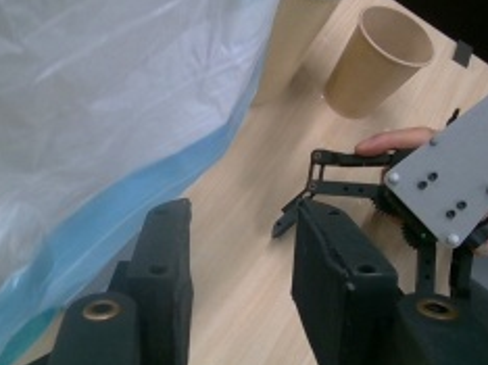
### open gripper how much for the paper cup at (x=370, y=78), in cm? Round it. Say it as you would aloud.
Six centimetres

